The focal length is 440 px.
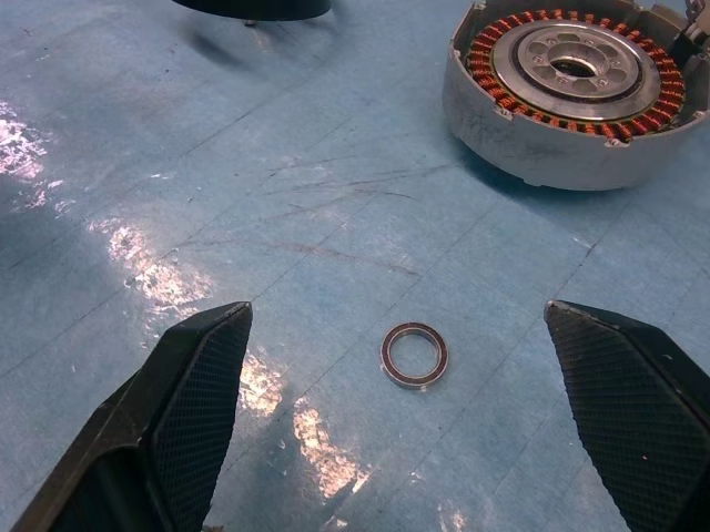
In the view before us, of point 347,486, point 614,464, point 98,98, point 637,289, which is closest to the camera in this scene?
point 614,464

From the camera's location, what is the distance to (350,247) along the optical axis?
0.533 feet

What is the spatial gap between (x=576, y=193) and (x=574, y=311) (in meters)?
0.102

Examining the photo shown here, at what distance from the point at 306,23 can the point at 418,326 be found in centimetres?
18.5

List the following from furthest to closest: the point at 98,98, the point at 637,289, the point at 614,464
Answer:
1. the point at 98,98
2. the point at 637,289
3. the point at 614,464

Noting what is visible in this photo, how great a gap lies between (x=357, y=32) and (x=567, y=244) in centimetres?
15.6

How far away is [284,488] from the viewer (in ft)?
0.392

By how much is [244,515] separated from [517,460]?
7.7 centimetres

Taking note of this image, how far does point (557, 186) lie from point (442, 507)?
4.69 inches

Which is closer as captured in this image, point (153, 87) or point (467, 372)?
point (467, 372)

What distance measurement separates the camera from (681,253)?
16.0cm

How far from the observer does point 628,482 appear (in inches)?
2.84

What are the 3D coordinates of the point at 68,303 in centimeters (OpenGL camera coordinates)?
(-9.4, -1.2, -14.4)

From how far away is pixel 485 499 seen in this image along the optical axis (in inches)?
4.66

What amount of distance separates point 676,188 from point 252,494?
19.2 cm

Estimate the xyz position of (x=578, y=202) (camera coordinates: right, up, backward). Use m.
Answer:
(0.090, 0.026, -0.172)

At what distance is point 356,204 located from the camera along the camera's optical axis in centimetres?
17.3

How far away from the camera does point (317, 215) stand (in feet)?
0.559

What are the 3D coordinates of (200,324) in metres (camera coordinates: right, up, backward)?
(-0.028, -0.011, -0.082)

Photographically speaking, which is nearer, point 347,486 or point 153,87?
point 347,486

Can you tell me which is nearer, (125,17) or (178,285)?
(178,285)

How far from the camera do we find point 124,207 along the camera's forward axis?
17.4 cm

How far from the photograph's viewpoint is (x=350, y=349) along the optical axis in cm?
14.2
